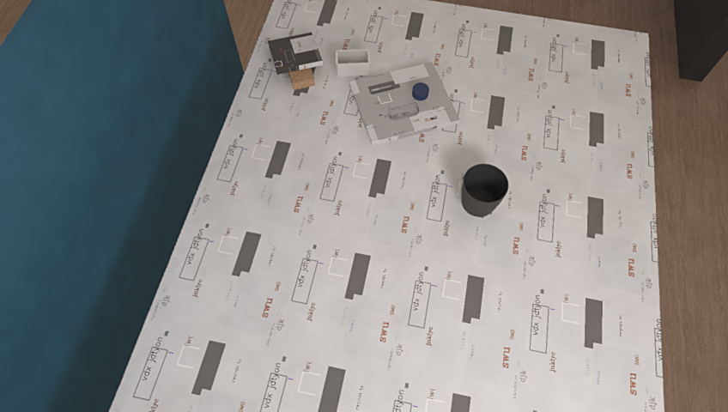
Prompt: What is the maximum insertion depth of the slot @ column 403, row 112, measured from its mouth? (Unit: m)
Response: 0.008

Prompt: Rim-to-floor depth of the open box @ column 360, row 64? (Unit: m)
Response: 0.030

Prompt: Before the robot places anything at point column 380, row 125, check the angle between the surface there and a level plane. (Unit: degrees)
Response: 0

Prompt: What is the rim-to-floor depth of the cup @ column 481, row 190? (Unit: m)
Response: 0.068

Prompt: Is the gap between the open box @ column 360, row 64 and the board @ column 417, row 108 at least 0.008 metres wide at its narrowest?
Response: yep

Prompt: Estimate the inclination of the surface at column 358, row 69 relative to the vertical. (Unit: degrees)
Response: 1

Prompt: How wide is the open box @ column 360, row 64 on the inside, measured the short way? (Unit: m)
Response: 0.032

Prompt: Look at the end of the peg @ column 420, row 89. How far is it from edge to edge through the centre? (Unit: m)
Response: 0.033

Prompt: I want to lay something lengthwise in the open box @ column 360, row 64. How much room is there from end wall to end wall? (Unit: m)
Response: 0.061

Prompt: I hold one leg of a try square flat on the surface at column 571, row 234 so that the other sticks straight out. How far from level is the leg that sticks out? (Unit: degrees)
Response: 90

